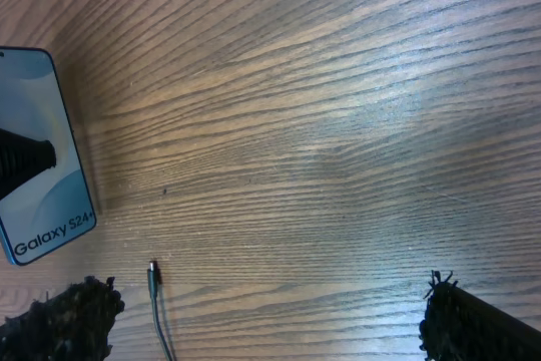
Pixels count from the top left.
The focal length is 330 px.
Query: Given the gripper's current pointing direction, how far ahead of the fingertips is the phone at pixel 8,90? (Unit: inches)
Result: 6.4 in
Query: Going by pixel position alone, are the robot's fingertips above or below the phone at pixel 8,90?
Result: Below
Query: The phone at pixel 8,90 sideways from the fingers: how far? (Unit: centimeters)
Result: Left by 19.2 cm
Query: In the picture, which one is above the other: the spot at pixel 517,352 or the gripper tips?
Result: The gripper tips
